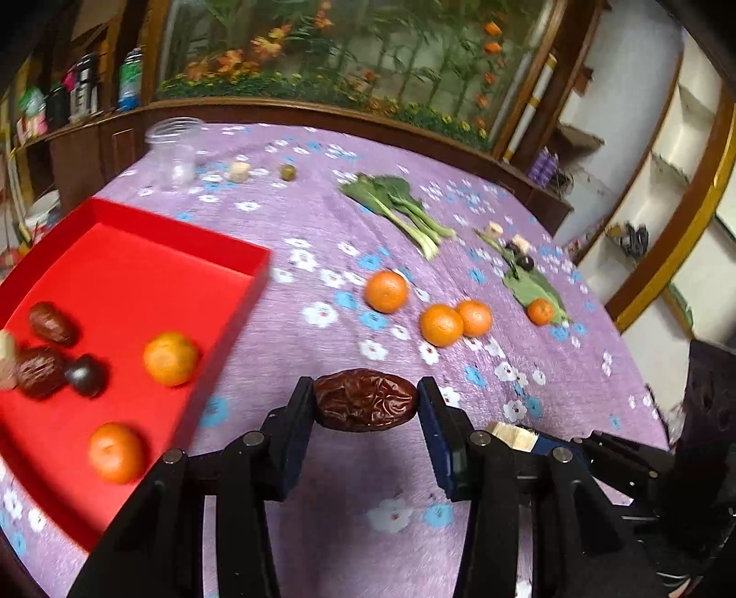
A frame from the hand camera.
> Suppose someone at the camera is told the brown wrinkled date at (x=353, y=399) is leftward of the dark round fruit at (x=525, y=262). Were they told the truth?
yes
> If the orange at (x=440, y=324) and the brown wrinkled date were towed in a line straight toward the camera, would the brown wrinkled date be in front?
yes
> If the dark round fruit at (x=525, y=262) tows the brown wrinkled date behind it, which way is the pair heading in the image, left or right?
right
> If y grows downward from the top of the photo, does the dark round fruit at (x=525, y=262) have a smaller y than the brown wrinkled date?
yes
